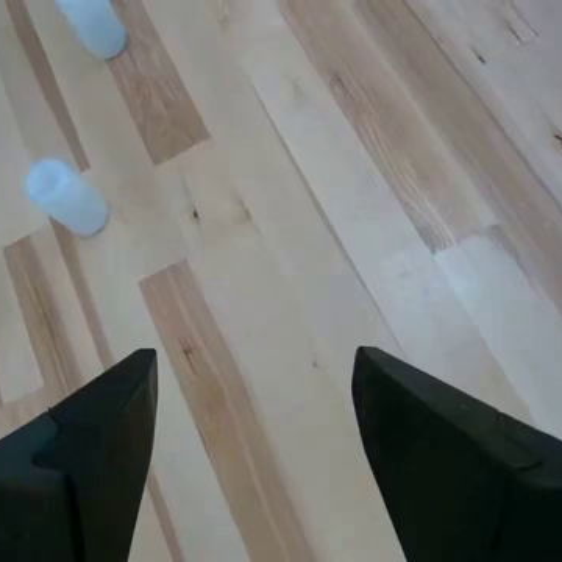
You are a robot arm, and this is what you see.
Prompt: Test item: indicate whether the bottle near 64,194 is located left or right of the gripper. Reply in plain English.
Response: The bottle near 64,194? left.

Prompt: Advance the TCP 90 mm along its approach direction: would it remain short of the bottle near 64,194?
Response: Yes

